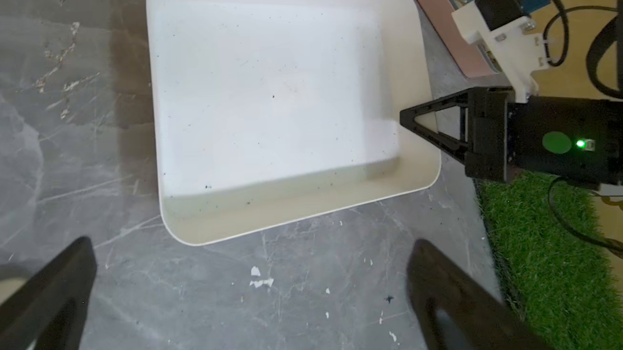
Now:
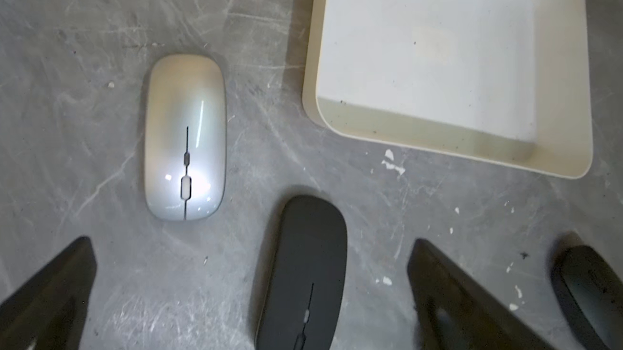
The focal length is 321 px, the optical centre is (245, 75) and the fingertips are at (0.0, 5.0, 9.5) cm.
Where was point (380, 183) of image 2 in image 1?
[252, 307]
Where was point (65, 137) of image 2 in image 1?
out of view
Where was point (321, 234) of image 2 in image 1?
out of view
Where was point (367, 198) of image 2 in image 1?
[243, 332]
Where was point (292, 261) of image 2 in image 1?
out of view
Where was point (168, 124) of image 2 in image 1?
out of view
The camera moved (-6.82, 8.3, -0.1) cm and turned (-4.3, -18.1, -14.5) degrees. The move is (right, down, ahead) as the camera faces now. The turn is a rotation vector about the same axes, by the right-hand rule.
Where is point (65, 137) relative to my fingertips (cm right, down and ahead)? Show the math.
Same point in image 1: out of view, so can't triangulate
Estimated depth ≈ 22.2 cm
Right of the camera ≈ -12.5 cm
Down from the camera ≈ 4.0 cm
Offset = (right, down, depth) - fingertips = (-12.5, 4.0, 22.2) - (0.0, 5.0, 9.5) = (-12.5, -1.0, 12.7) cm
Is that point where the fingertips would close? no
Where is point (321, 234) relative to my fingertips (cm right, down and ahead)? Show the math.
Same point in image 1: out of view, so can't triangulate
Estimated depth ≈ 24.7 cm
Right of the camera ≈ 5.9 cm
Down from the camera ≈ 11.5 cm
Offset = (right, down, depth) - fingertips = (5.9, 11.5, 24.7) - (0.0, 5.0, 9.5) = (5.9, 6.5, 15.2) cm
Is that point where the fingertips would close? no
